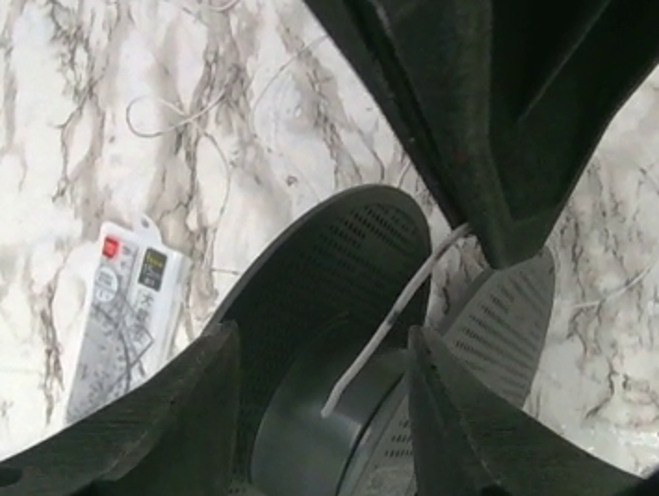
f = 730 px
1. Tell me how far into the scene point (x=255, y=448) sits, measured from the camera.
about 27.8 centimetres
2. Which is farther from the spot the photo was taken from, point (x=247, y=39) or point (x=51, y=158)?
point (x=51, y=158)
3. Please report the distance between the lens and point (x=299, y=467).
about 26.9 centimetres
4. Where along the depth axis is point (x=516, y=300), counting from the camera?
about 26.6 centimetres
5. Find the distance between point (x=481, y=467) and the camera.
about 7.6 centimetres
